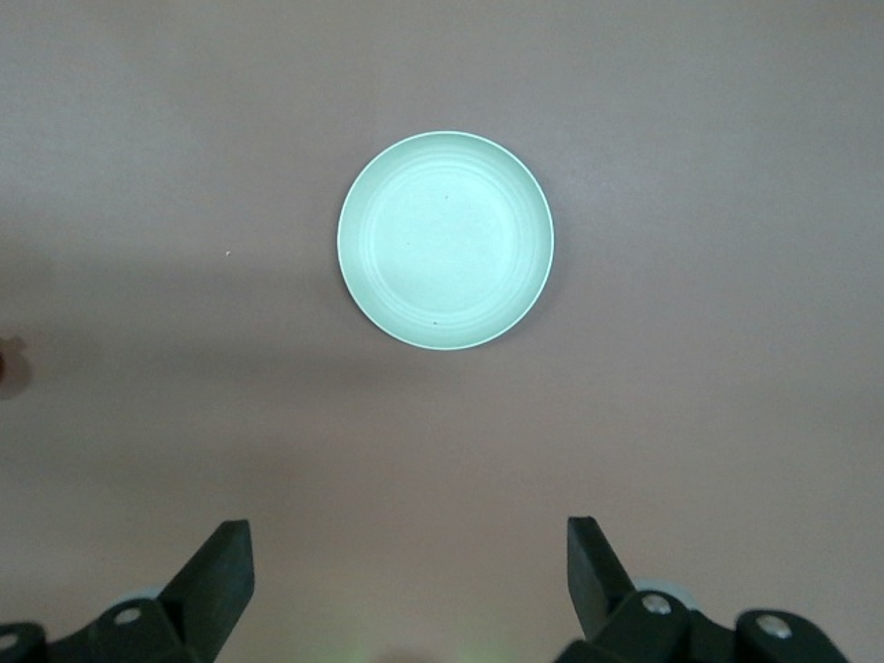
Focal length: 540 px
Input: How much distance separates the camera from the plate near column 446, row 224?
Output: That's 58.0 cm.
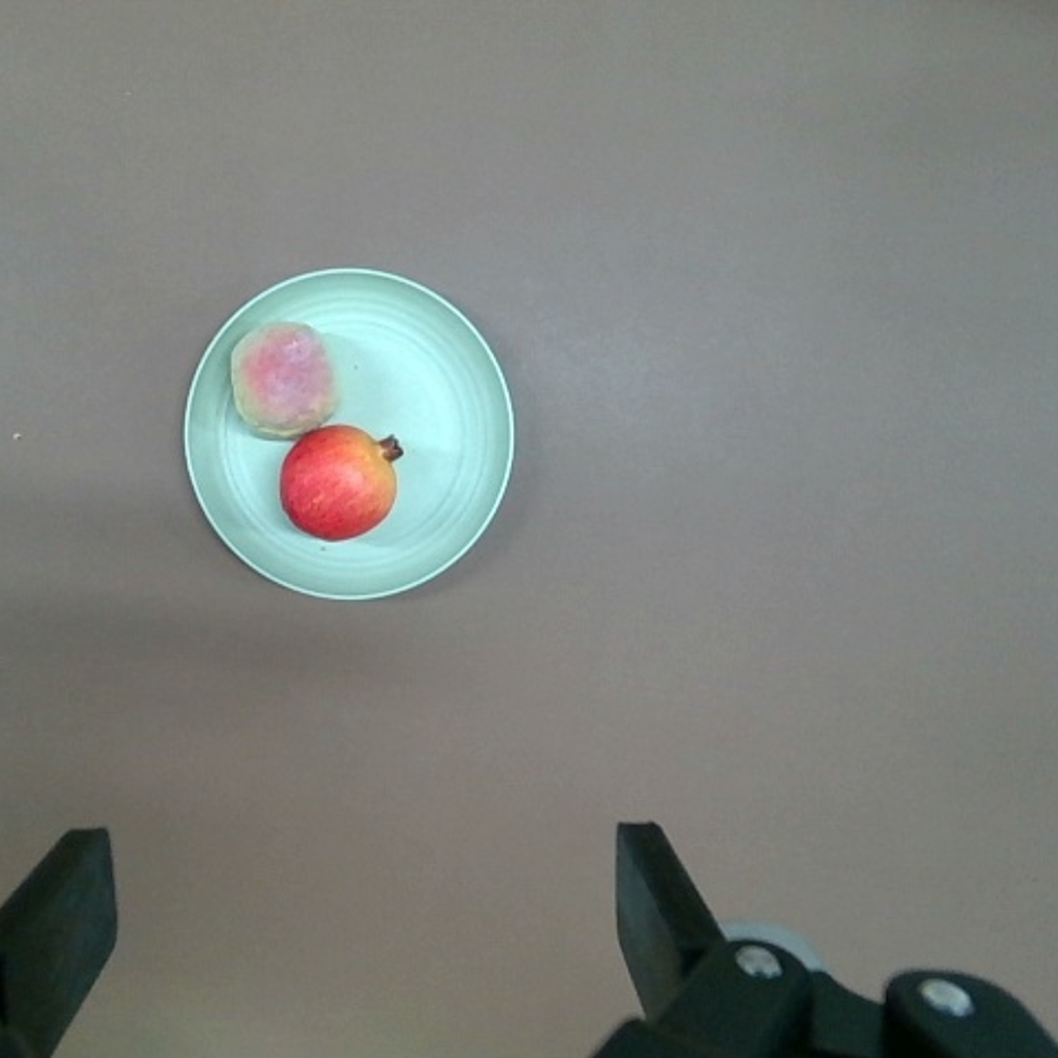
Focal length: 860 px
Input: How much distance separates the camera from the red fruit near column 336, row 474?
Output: That's 55.1 cm.
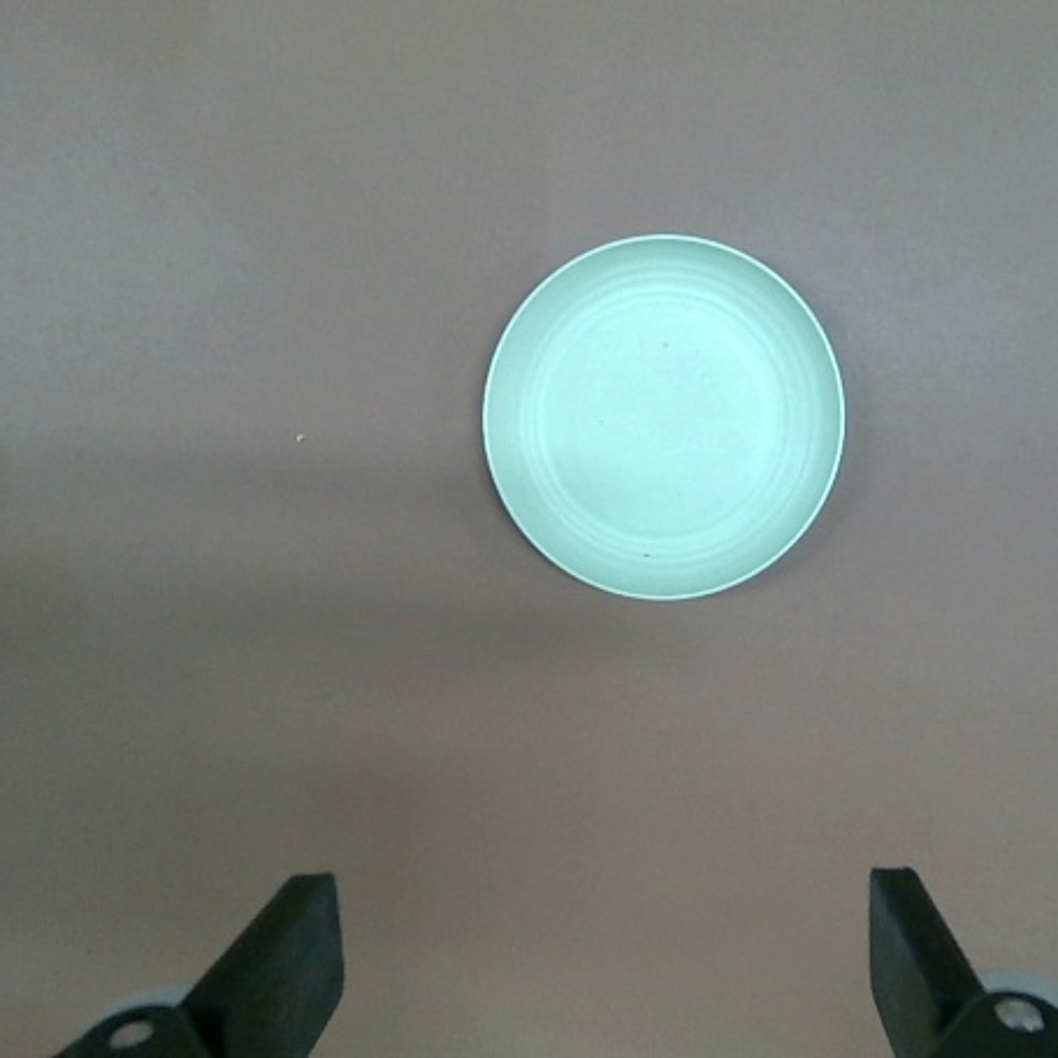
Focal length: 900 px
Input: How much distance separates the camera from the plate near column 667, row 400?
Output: That's 58.5 cm.
